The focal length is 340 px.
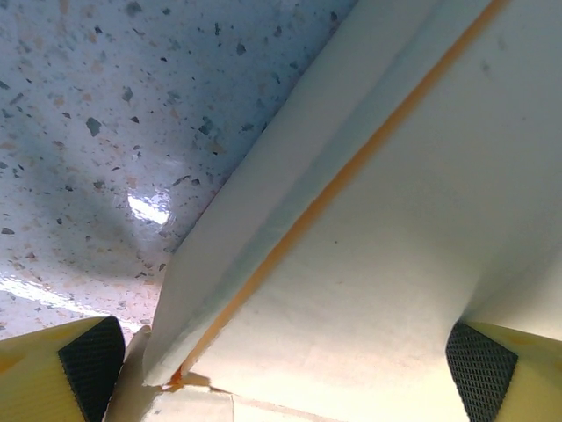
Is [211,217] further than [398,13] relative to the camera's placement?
Yes

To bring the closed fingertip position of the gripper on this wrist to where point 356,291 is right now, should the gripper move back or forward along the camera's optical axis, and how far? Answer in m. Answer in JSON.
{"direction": "back", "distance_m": 0.020}

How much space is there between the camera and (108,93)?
0.263 feet

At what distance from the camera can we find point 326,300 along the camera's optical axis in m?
0.072

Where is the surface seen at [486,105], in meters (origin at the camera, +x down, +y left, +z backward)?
(-0.018, -0.035, -0.058)

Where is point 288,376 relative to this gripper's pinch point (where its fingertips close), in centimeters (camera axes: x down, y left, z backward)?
(0.5, -0.1, 1.2)

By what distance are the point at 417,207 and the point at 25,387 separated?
0.078 metres

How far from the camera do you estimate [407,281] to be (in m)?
0.075

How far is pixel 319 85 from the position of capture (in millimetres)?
74

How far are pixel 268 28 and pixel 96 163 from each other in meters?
0.055

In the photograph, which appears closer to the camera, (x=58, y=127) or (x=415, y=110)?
(x=415, y=110)

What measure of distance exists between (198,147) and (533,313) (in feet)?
0.336

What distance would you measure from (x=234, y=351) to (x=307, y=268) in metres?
0.024

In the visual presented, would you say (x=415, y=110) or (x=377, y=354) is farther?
(x=377, y=354)

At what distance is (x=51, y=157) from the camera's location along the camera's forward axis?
0.279ft

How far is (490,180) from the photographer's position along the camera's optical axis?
6.6cm

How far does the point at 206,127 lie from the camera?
89 millimetres

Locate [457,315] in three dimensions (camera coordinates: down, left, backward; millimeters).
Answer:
(27, -46, -87)

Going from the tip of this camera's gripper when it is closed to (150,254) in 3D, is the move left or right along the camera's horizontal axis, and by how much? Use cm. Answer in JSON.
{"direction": "left", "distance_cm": 4.1}

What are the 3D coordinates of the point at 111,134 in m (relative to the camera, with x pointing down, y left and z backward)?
(-0.019, 0.042, -0.085)

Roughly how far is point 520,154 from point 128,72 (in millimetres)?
85

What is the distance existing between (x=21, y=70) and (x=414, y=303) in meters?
0.103

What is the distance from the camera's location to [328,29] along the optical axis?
82mm

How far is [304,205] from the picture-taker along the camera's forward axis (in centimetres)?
6.1

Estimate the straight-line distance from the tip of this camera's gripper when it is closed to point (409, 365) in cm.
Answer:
3.6
